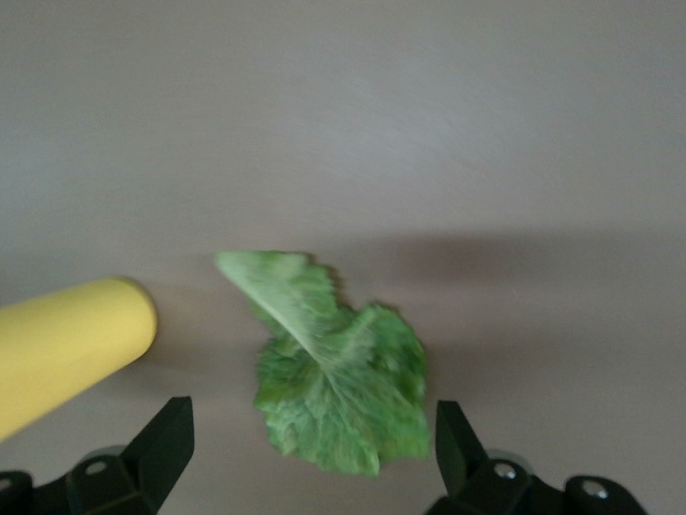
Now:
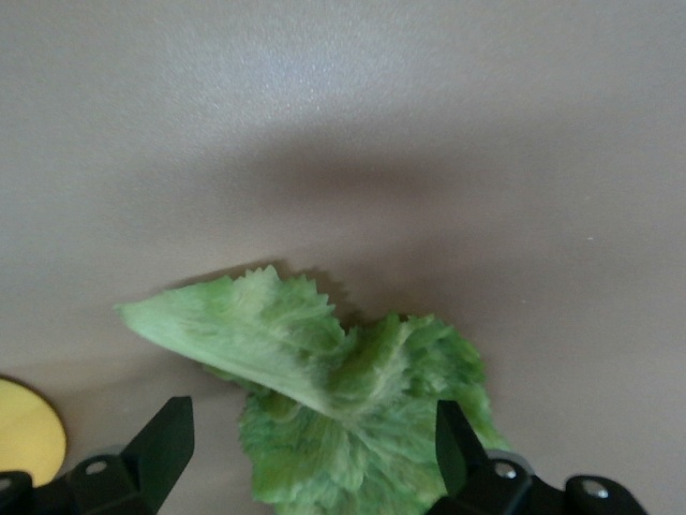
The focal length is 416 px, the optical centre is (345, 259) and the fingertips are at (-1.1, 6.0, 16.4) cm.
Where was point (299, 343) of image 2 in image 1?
[307, 304]
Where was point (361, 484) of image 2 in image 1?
[323, 416]
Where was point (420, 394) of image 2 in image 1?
[378, 367]
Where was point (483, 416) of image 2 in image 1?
[417, 396]
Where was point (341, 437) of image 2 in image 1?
[318, 376]
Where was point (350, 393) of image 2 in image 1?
[329, 345]
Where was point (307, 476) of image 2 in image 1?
[290, 399]
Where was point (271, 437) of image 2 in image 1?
[276, 370]
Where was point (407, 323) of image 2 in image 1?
[375, 309]
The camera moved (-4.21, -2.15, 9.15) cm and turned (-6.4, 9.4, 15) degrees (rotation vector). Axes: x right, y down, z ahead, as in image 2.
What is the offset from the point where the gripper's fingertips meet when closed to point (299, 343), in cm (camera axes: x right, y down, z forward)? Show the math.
Match in image 1: (307, 304)
Lens distortion: small
Without the rotation = (307, 304) rotated by (6.4, -9.4, -15) degrees = (245, 276)
Disparity in y = 276 - 343 = -67 px
Pixels from centre = 276 - 259 = 17 px
Depth = (focal length * move down - pixels from centre * move ahead) / disparity = (416 * (-2.15) - 17 * 9.15) / (-67) = (-894.4 - 155.55) / (-67) = -1049.95 / (-67) = 15.7 cm
Right of the camera = (x - centre x) * depth / focal length = (299 - 345) * 15.7 / 416 = -1.7 cm
Down from the camera = (y - centre y) * depth / focal length = (343 - 259) * 15.7 / 416 = 3.2 cm
From the fingertips = (right, down, depth) - fingertips = (-1.7, 3.2, 15.7) - (-1.1, 6.0, 16.4) = (-0.6, -2.8, -0.7) cm
Between the fingers? no
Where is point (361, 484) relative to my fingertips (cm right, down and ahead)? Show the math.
Match in image 1: (323, 416)
Lens distortion: small
Without the rotation = (323, 416) rotated by (6.4, -9.4, -15) degrees = (291, 376)
Disparity in y = 376 - 484 = -108 px
Pixels from centre = 376 - 259 = 117 px
Depth = (focal length * move down - pixels from centre * move ahead) / disparity = (416 * (-2.15) - 117 * 9.15) / (-108) = (-894.4 - 1070.55) / (-108) = -1964.95 / (-108) = 18.2 cm
Right of the camera = (x - centre x) * depth / focal length = (361 - 345) * 18.2 / 416 = 0.7 cm
Down from the camera = (y - centre y) * depth / focal length = (484 - 259) * 18.2 / 416 = 9.8 cm
From the fingertips = (right, down, depth) - fingertips = (0.7, 9.8, 18.2) - (-1.1, 6.0, 16.4) = (1.8, 3.8, 1.8) cm
Between the fingers? no
